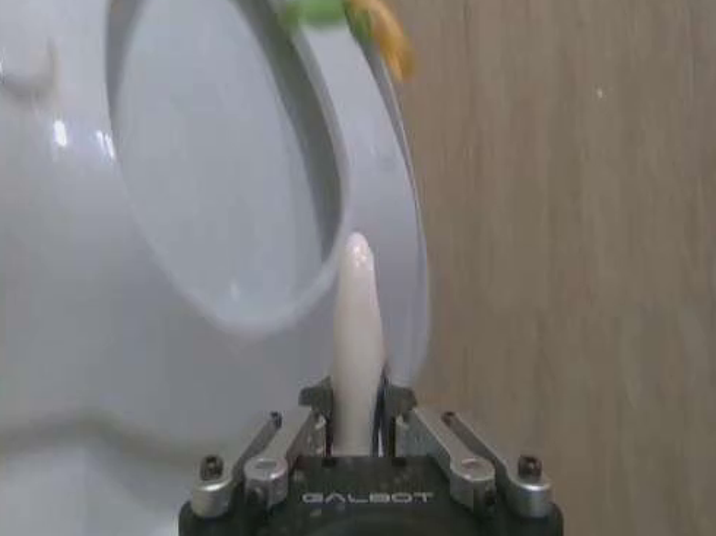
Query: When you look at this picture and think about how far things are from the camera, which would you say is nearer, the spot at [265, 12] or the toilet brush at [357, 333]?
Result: toilet brush at [357, 333]
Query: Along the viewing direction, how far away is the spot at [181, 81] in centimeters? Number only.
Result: 39.2
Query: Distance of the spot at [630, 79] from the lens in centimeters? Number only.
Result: 59.3
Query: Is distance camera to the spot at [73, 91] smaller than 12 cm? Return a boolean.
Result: False
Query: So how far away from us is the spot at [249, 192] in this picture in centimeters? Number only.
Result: 41.6
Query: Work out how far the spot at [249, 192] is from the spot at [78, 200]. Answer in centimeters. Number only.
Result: 17.2
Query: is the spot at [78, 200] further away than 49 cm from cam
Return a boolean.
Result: False
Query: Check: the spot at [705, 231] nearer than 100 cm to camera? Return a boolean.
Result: True
